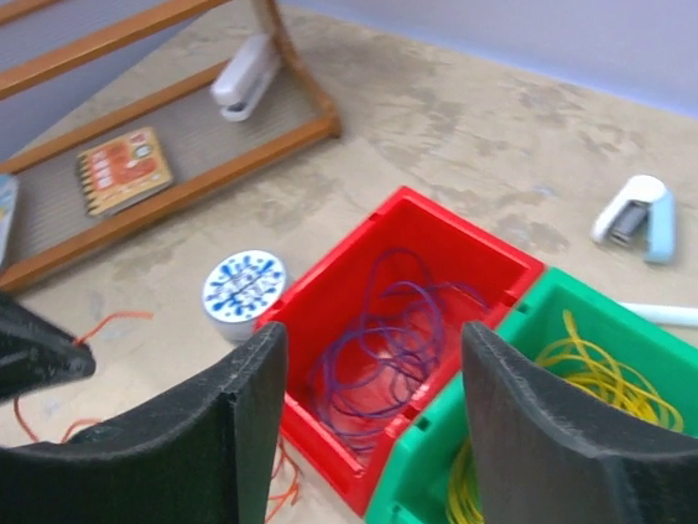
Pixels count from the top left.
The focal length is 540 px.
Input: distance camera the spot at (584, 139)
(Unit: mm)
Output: Around 476 millimetres.
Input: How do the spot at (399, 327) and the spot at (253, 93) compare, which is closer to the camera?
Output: Should be the spot at (399, 327).
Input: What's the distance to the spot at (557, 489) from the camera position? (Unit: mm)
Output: 68 millimetres from the camera.
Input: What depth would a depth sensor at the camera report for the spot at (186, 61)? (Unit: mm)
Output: Maybe 697 millimetres.
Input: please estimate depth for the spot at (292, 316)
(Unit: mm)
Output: Approximately 351 millimetres.
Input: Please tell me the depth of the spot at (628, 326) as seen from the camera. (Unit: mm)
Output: 283 millimetres from the camera.
